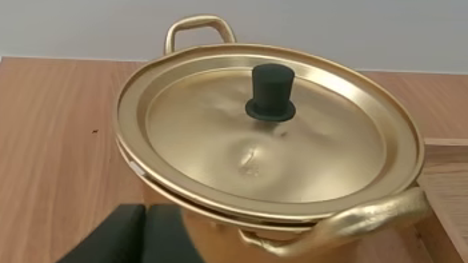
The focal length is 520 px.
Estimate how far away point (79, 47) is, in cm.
48.7
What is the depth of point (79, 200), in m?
0.33
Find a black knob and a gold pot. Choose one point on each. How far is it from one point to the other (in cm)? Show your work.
Black knob: at (270, 104), depth: about 27.9 cm
Gold pot: at (288, 155), depth: about 26.0 cm
Gap across the image: about 2.6 cm
Depth gap = 27.9 - 26.0 = 1.9 cm
Straight-line distance = sqrt(gap across the image^2 + depth gap^2) = sqrt(2.6^2 + 1.9^2) = 3.2 cm
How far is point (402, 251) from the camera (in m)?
0.31
